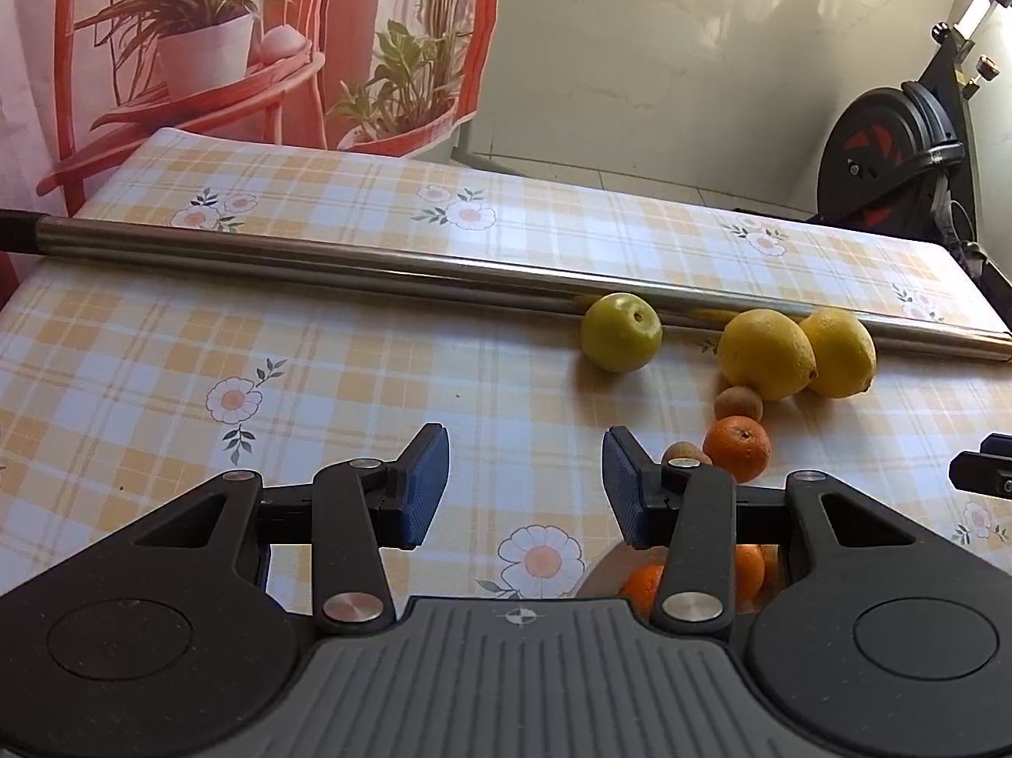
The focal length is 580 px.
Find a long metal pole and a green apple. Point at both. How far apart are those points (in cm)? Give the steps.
Long metal pole: pixel (222, 255), depth ≈ 33.2 cm
Green apple: pixel (620, 328), depth ≈ 32.1 cm
Gap across the image ≈ 24.9 cm
Depth gap = 33.2 - 32.1 = 1.1 cm
Distance = sqrt(gap across the image^2 + depth gap^2) = sqrt(24.9^2 + 1.1^2) = 24.9 cm
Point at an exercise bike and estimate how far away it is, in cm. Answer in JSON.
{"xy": [899, 171], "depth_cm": 106.1}
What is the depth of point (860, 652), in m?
0.046
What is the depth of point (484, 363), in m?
0.332
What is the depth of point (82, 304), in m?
0.296
